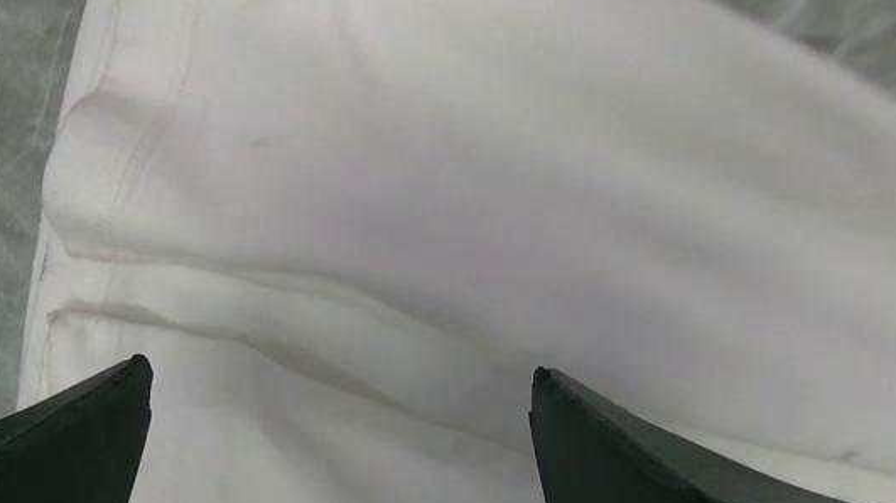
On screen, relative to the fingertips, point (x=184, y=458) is lower.
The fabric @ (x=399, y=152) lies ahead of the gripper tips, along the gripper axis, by 70 mm.
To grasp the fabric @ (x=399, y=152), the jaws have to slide right.
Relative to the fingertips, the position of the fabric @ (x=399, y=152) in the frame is higher.
